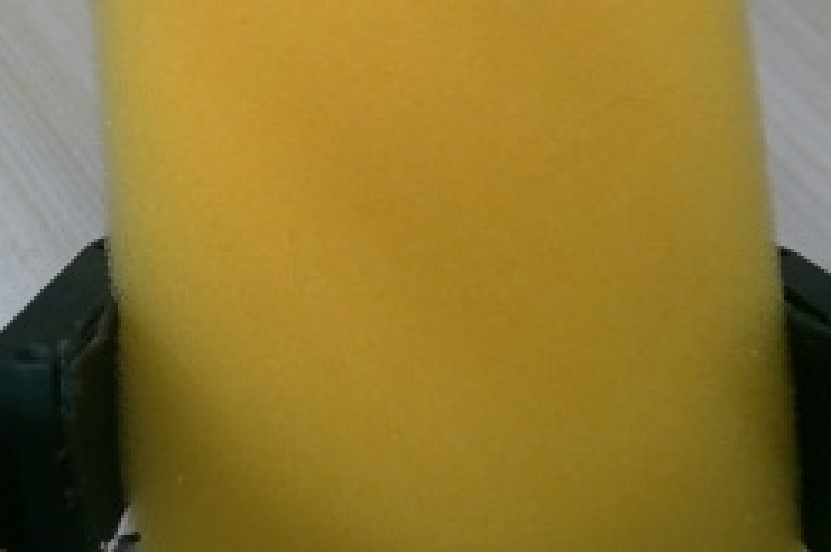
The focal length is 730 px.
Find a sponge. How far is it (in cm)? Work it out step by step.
Location: (428, 210)
Endpoints: (113, 231), (764, 189)
Span in pixels = √((764 - 113)² + (231 - 189)²) = 652 px
True span ≈ 6.9 cm
Depth = focal length × true span / span in pixels = 730 × 6.9 / 652 = 7.7 cm
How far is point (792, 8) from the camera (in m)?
0.209
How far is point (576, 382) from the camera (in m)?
0.073
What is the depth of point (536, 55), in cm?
7.4
